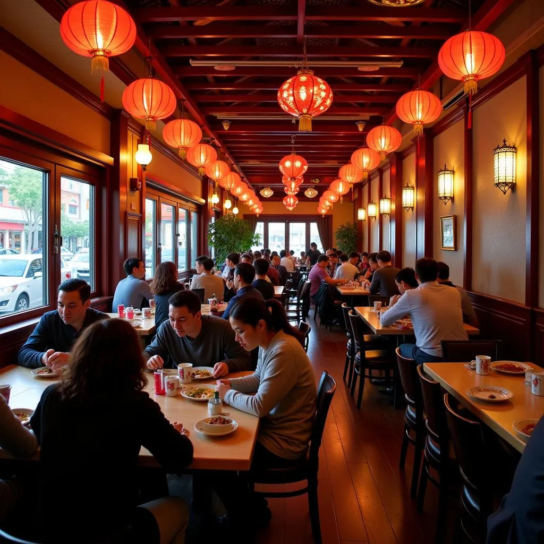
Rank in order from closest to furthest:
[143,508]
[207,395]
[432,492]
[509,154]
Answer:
1. [143,508]
2. [207,395]
3. [432,492]
4. [509,154]

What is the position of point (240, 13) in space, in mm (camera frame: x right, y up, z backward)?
(-301, 2462, -4219)

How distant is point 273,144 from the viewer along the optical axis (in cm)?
1034

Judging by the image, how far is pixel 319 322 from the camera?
914cm

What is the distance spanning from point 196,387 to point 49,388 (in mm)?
980

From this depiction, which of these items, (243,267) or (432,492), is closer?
(432,492)

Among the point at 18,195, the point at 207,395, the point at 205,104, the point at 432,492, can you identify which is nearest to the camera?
the point at 207,395

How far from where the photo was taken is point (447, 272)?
4.74 metres

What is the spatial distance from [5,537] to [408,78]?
6819 millimetres

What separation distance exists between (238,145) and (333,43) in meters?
5.02

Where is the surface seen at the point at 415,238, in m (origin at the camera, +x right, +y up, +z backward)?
(2.65, 0.62, -8.23)

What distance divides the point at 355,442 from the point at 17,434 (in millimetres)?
2606

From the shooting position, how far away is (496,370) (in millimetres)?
2814

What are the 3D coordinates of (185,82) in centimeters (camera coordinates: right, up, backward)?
(-126, 276, -645)

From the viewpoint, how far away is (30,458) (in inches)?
67.4

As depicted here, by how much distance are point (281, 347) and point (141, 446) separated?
2.54 ft

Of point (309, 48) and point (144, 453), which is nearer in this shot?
point (144, 453)

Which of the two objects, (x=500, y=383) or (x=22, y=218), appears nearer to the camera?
(x=500, y=383)

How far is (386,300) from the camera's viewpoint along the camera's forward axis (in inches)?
231

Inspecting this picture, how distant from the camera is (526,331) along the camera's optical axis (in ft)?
14.3

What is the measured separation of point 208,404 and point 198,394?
0.76ft

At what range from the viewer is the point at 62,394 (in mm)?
1461

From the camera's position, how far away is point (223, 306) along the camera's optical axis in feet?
17.7
